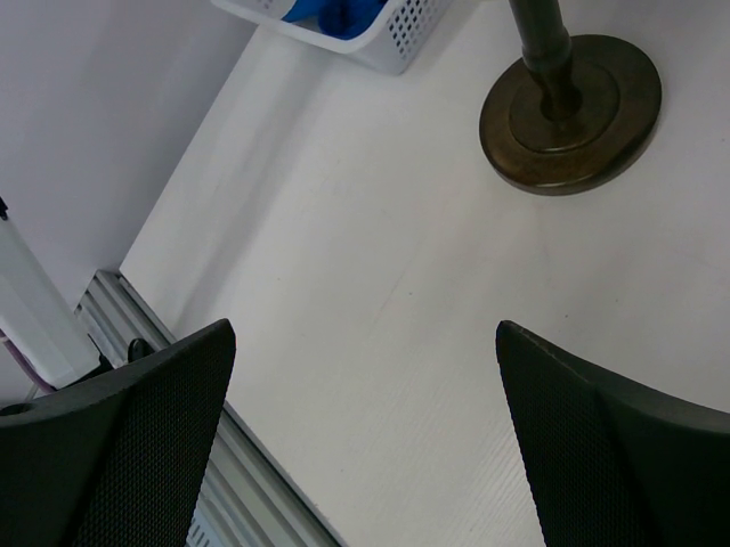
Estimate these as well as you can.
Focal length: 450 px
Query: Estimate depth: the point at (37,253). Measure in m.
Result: About 0.703 metres.
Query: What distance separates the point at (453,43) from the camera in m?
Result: About 0.510 metres.
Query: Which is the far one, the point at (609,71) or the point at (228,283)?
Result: The point at (228,283).
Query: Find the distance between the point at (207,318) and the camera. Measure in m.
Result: About 0.608 metres.
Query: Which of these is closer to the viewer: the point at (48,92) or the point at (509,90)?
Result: The point at (509,90).
